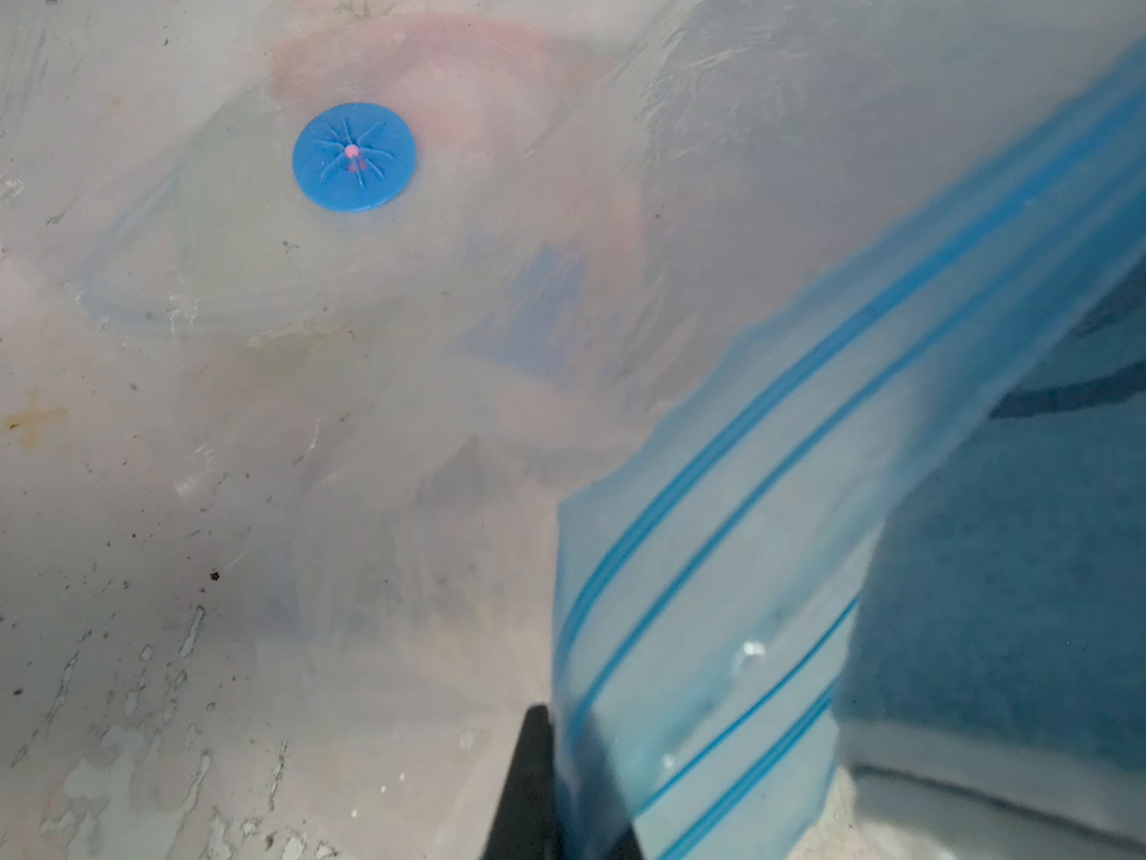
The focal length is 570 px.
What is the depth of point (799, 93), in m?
0.27
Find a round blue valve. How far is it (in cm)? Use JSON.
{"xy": [354, 146], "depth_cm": 25.5}
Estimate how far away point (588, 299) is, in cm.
23.9
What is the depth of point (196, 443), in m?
0.22
